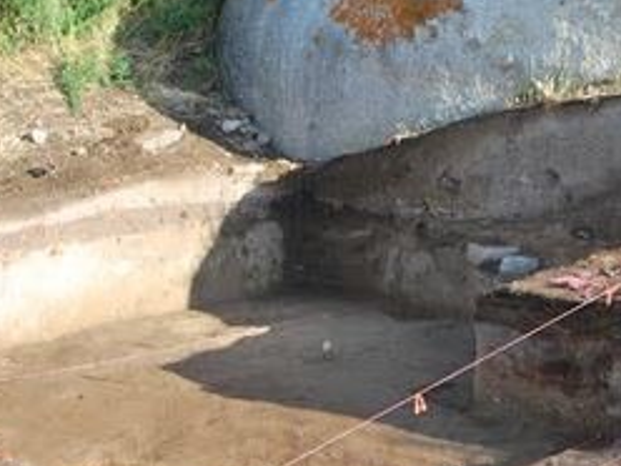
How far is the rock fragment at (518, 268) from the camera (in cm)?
561.5
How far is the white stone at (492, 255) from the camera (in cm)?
574.6
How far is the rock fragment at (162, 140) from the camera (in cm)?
630.9
